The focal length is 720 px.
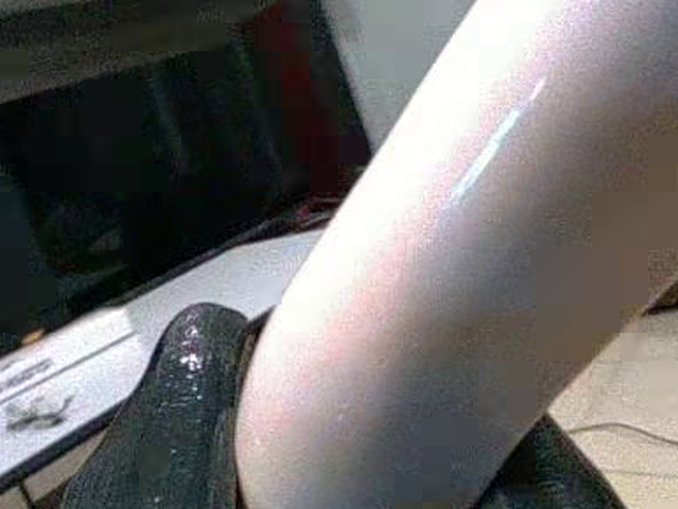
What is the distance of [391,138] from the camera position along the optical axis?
6.6 cm

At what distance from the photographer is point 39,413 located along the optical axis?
101.3cm

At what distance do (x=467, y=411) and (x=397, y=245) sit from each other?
1.5 cm

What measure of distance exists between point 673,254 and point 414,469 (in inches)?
1.10

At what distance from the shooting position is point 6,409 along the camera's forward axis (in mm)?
1099

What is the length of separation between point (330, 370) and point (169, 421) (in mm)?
15

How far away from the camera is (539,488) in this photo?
0.061m

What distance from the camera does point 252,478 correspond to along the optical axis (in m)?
0.063

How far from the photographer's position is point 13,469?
0.849m

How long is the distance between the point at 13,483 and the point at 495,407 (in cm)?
92.3

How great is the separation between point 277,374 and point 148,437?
1.3cm

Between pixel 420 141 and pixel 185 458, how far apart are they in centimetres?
3.3

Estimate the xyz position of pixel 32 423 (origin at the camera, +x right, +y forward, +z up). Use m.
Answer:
(-0.440, 0.978, -0.243)

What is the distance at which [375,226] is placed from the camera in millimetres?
62

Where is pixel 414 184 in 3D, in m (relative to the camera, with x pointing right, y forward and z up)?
(0.006, 0.061, 0.006)

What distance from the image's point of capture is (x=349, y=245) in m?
0.063

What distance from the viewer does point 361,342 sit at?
6.1 cm

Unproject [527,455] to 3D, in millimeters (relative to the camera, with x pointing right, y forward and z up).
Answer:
(16, 65, -18)
